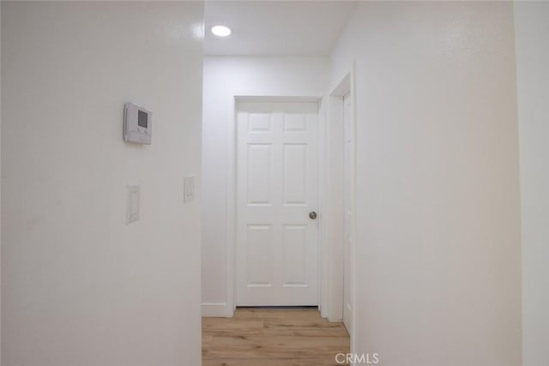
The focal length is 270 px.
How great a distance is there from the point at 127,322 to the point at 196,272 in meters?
0.61

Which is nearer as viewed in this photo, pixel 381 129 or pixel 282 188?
pixel 381 129

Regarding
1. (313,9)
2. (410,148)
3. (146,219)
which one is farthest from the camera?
(313,9)

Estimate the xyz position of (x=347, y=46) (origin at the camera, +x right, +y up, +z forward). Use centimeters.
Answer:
(51, 95, 192)

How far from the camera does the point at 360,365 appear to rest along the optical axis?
63.2 inches

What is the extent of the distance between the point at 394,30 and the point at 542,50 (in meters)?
0.78

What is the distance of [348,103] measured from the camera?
89.0 inches

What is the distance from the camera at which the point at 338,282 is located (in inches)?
95.6

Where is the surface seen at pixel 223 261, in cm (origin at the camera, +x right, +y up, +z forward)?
(-47, -72, 252)

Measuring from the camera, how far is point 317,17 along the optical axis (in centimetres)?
188

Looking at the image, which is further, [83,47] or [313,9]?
[313,9]

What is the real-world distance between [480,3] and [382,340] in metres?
1.37

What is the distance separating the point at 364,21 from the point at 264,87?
112 centimetres

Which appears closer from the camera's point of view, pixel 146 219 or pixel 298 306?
pixel 146 219

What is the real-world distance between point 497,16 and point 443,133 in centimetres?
31

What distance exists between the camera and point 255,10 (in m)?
1.81

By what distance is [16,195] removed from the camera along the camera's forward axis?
0.42 meters

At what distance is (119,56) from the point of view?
663mm

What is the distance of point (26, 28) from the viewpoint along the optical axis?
0.44 meters

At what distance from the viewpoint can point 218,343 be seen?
2.10 meters

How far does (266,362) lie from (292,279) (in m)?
0.85

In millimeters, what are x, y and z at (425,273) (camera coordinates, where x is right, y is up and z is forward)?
(514, -306, 933)

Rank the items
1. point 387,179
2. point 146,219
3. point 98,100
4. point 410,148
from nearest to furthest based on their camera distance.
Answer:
point 98,100
point 146,219
point 410,148
point 387,179
